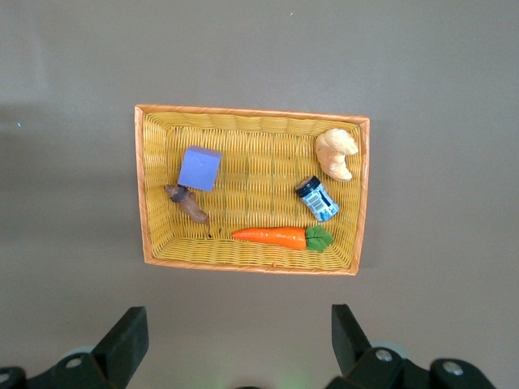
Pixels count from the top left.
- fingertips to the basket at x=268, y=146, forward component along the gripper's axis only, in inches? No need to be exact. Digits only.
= 17
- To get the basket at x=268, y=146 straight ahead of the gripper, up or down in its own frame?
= up
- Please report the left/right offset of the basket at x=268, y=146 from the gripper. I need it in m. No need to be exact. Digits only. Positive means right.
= 0.03
